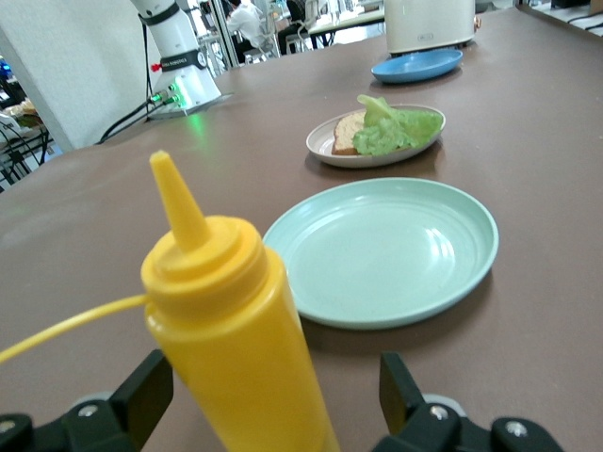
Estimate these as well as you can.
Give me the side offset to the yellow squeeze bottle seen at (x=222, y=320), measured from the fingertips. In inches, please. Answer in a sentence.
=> Taken left-right from the claw, the yellow squeeze bottle seen at (x=222, y=320) is located 0.5 inches to the left.
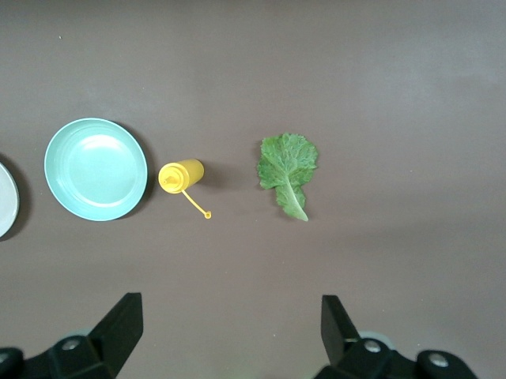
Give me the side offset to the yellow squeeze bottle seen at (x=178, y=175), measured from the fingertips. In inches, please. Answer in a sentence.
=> Taken left-right from the claw, the yellow squeeze bottle seen at (x=178, y=175) is located 4.0 inches to the left.
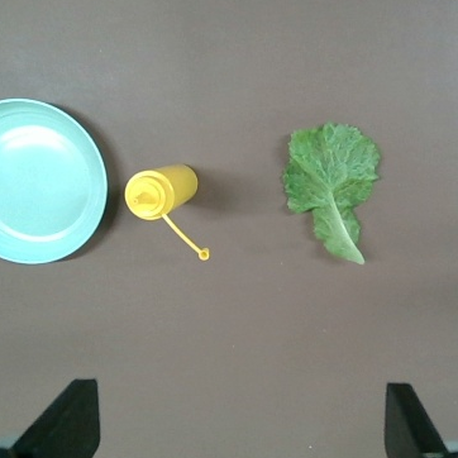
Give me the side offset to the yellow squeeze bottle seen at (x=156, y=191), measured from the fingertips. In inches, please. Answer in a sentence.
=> Taken left-right from the claw, the yellow squeeze bottle seen at (x=156, y=191) is located 4.0 inches to the left.
